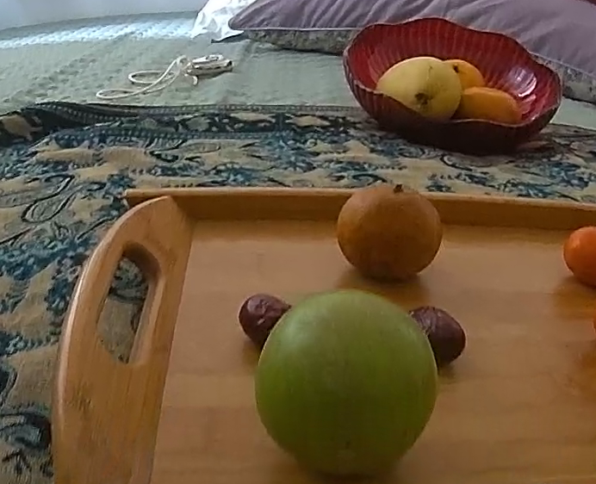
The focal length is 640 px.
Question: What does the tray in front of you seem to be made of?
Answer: It seems to be made of light brown wood or bamboo.

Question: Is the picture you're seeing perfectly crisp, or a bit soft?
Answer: It's a bit soft, with fine details looking slightly smeared.

Question: which one is more distant the large green fruit @ (x=347, y=382) or the red bowl @ (x=430, y=133)
Reply in plain English.
Answer: Of the pair the large green fruit @ (x=347, y=382) and the red bowl @ (x=430, y=133), the one farther out is the red bowl.

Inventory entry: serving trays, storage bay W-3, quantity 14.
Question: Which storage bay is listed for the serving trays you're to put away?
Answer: Bay W-3.

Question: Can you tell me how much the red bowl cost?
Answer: No, I can't tell its price from what I see.

